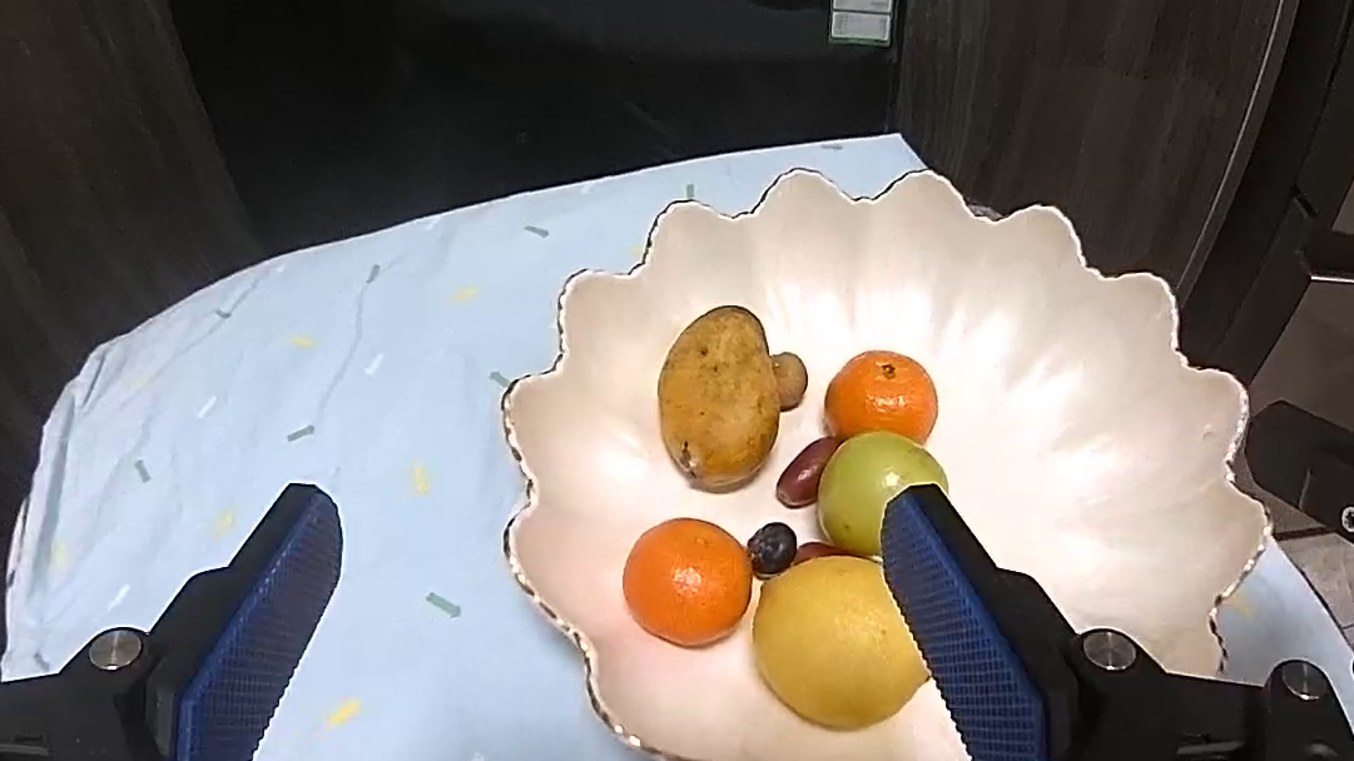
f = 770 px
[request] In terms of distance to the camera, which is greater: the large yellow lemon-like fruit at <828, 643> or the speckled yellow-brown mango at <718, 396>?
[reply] The speckled yellow-brown mango
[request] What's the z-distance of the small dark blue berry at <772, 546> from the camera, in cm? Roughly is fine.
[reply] 26 centimeters
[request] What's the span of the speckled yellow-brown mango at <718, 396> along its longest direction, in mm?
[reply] 76 millimeters
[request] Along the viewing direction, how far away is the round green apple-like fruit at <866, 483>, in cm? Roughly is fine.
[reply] 25 centimeters
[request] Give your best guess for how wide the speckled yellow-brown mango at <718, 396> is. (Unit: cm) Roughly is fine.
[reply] 5 centimeters
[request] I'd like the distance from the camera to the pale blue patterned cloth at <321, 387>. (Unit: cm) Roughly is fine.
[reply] 37 centimeters
